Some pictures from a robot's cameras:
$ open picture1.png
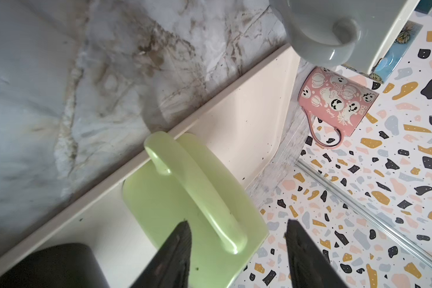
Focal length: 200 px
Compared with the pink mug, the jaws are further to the left in the image.
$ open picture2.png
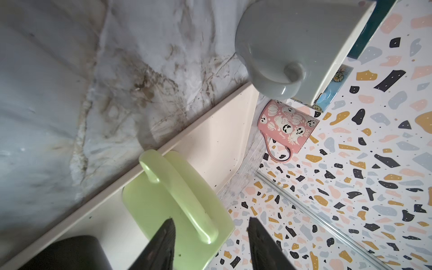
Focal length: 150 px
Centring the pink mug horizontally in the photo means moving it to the left.
